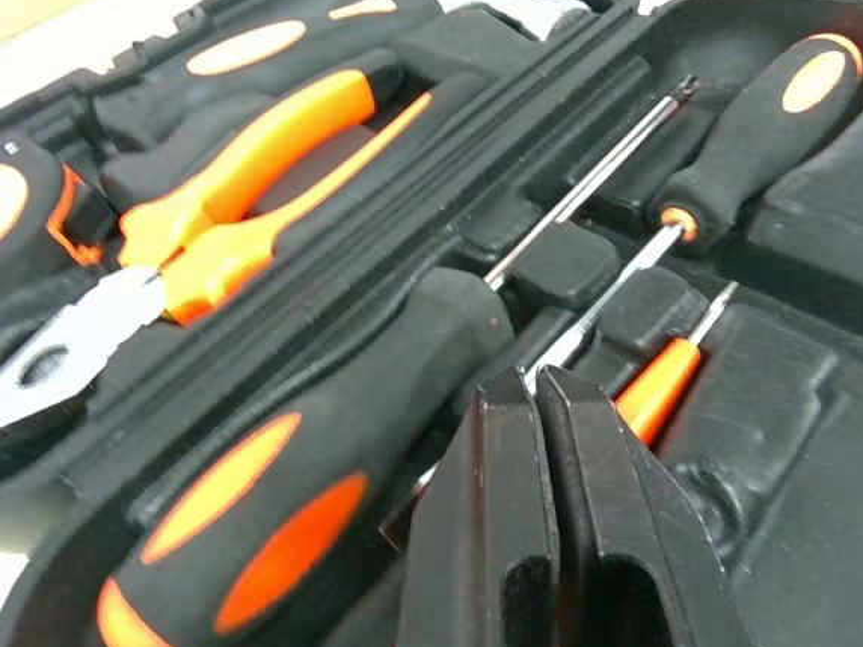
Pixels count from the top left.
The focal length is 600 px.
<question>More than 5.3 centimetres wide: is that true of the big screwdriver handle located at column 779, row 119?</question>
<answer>No</answer>
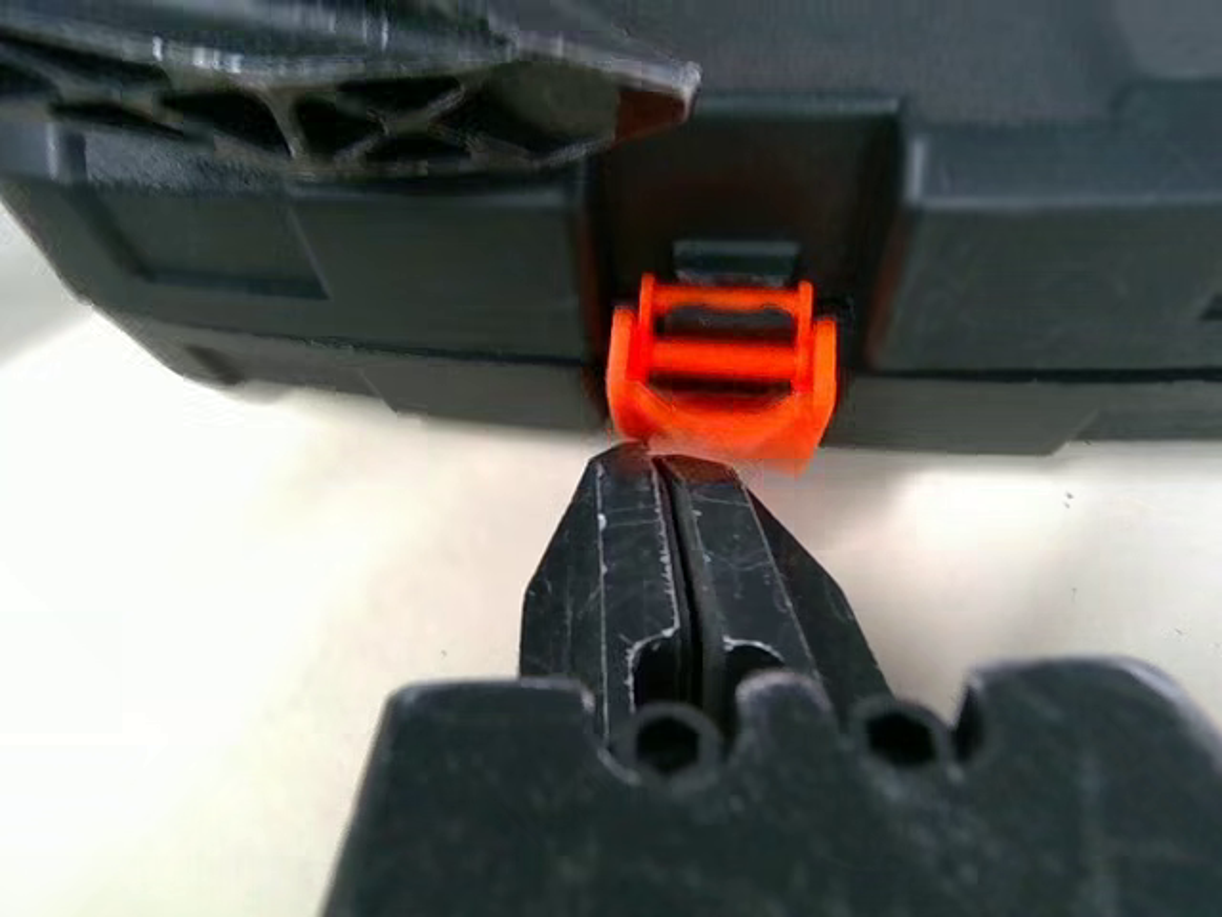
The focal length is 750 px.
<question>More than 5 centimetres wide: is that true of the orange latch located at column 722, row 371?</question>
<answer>No</answer>
